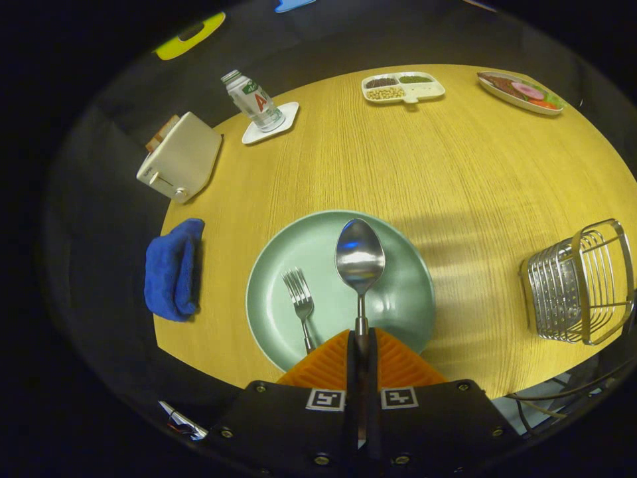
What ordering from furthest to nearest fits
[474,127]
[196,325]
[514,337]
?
[196,325]
[474,127]
[514,337]

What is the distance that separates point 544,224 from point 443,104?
0.889ft

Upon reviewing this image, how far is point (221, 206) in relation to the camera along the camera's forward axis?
1.242 feet

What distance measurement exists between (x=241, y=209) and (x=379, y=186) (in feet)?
0.748

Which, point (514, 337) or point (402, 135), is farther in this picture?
point (402, 135)

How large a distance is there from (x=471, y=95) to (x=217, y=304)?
62.1 cm

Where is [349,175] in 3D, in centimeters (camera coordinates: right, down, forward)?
(3.8, -9.7, 27.1)

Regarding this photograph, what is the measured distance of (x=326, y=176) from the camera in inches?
11.28

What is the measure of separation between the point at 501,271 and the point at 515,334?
0.087 m

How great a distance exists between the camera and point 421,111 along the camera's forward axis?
253mm

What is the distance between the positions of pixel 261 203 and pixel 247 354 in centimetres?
26.7

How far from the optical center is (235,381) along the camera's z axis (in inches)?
10.35

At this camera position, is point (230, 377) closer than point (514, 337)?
No

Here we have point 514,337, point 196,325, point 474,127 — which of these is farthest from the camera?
point 196,325

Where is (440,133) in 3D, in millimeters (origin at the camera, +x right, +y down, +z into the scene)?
(160, -175, 228)

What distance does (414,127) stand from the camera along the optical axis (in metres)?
0.248

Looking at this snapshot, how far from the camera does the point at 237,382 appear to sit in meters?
0.261

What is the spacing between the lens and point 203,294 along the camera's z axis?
0.338m

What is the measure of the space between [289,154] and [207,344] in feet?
1.358

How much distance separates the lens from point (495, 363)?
5.03 inches

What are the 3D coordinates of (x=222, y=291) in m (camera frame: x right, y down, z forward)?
(-0.161, 0.095, 0.315)

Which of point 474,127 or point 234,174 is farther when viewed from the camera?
point 234,174

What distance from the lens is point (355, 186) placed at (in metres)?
0.263
